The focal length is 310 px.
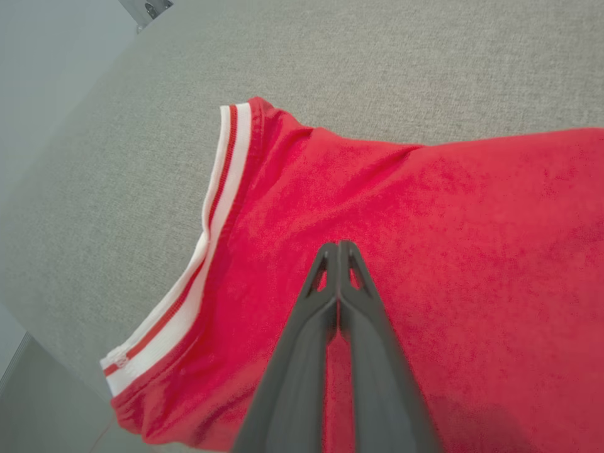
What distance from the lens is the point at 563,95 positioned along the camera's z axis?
0.151m

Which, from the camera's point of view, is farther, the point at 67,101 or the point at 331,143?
the point at 67,101

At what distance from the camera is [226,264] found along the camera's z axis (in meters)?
0.165

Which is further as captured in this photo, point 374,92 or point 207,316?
point 374,92

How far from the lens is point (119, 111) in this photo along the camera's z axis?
34.3 cm

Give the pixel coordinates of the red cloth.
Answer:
(490, 251)

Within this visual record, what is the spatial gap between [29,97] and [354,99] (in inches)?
30.10

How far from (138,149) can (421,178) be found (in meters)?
0.262

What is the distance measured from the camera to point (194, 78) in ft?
1.001

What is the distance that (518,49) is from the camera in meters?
0.175

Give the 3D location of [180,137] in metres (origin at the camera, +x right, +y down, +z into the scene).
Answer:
(-0.102, -0.076, 0.270)

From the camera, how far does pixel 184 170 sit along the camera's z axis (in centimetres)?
25.1

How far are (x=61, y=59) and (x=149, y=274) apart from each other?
741 mm

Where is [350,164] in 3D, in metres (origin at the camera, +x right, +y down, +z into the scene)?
(0.023, -0.029, 0.145)

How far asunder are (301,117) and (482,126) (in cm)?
11.7

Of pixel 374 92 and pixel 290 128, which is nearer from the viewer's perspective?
pixel 290 128

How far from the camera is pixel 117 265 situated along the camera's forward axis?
9.67 inches

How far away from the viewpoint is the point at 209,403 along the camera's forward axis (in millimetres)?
140
